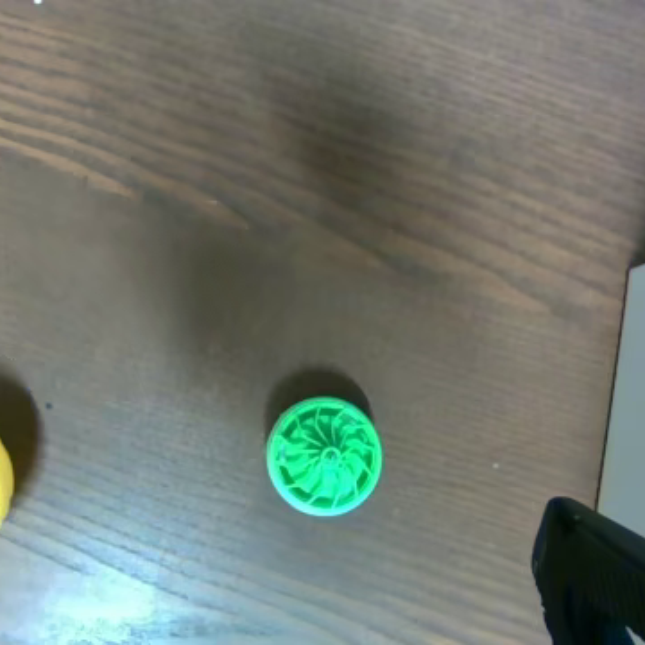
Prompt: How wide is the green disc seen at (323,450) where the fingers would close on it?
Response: Roughly 51 mm.

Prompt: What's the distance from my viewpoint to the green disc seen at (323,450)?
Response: Roughly 256 mm.

